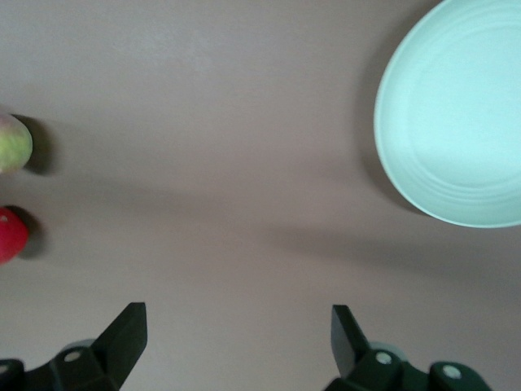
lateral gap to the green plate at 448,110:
0.198 meters to the right.
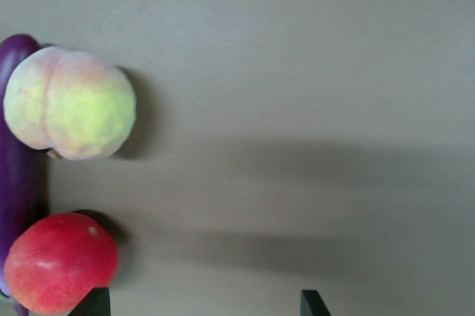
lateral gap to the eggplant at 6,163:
0.158 meters to the left.
